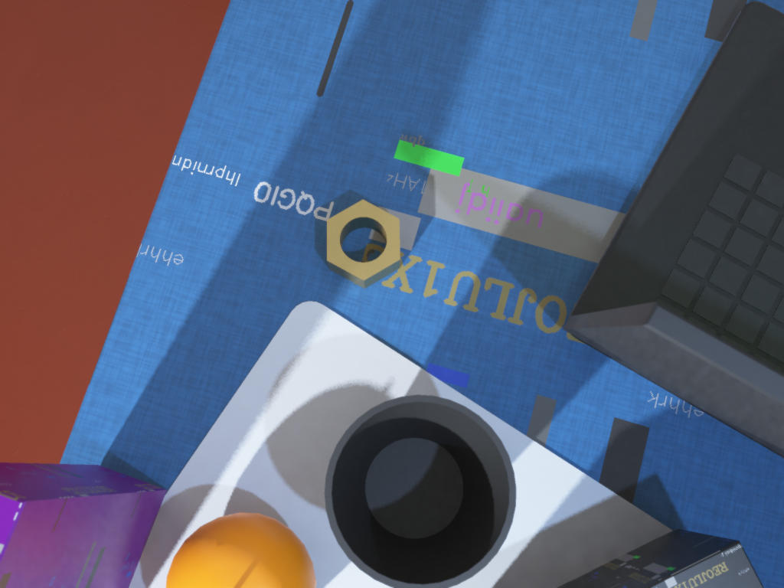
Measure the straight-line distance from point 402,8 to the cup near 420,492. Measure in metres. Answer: 0.277 m
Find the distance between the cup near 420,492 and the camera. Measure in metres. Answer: 0.433 m
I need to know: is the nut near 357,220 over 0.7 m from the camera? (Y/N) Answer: N
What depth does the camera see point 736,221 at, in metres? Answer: 0.457 m
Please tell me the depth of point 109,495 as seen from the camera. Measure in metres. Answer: 0.345 m
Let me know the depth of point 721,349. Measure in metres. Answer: 0.241 m
